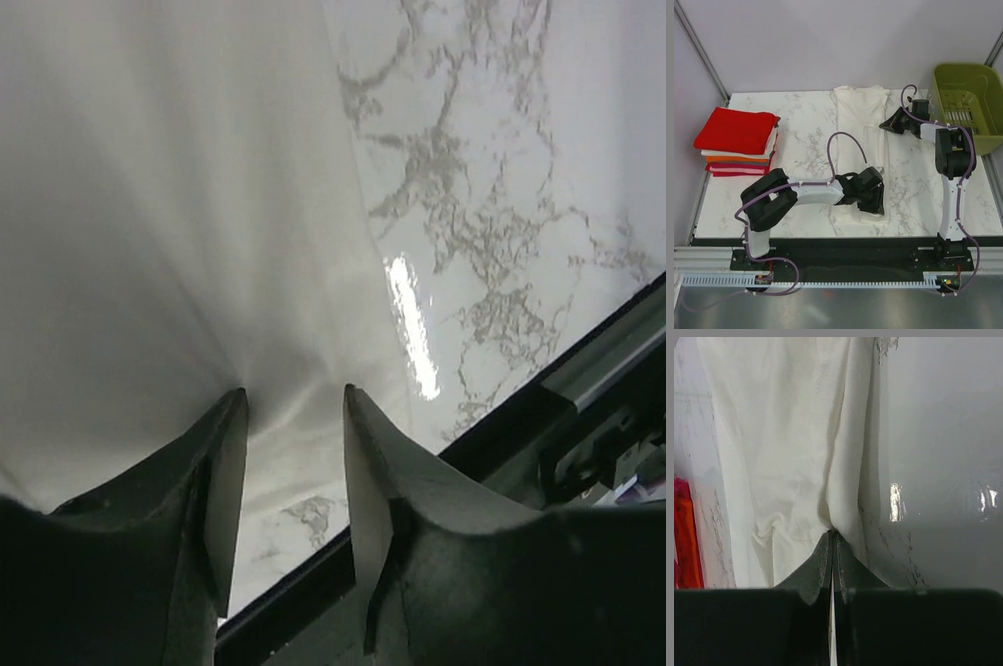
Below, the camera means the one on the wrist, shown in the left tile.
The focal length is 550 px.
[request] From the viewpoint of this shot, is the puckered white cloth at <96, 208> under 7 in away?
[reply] yes
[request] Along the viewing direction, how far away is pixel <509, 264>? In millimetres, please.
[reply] 193 mm
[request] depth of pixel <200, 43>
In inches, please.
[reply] 4.2 in
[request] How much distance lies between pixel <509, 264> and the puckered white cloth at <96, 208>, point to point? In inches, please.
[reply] 5.5 in
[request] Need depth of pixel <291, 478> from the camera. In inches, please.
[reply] 7.0 in
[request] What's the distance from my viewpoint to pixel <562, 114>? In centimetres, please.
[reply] 17.5 cm
